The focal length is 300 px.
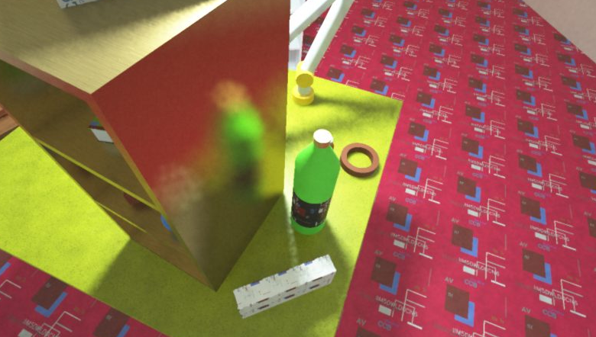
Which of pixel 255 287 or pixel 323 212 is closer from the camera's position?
pixel 255 287

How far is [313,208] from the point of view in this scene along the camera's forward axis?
638 mm

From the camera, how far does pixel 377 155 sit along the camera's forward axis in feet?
2.877

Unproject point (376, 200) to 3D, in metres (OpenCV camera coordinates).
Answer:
(0.464, 0.193, 1.811)

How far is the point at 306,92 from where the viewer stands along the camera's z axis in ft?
3.261

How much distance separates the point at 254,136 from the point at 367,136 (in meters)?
0.542

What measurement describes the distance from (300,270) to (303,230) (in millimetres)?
138

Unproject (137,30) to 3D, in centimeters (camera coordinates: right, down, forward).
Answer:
(-14.0, -12.1, 26.3)

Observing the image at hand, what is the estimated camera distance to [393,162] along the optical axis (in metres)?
1.994

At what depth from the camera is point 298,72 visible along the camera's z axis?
3.079ft

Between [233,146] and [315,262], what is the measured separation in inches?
12.24

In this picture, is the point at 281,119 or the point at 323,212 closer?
the point at 281,119

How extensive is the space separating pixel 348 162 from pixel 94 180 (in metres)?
0.601

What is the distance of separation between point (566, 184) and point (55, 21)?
2.562 meters

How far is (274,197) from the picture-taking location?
0.760 metres

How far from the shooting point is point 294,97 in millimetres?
1006

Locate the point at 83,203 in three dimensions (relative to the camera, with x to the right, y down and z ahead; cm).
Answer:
(-54.9, 8.9, 76.0)

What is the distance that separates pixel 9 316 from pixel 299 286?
61.97 inches

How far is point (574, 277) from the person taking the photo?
160.7 centimetres

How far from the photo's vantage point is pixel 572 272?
162.1cm
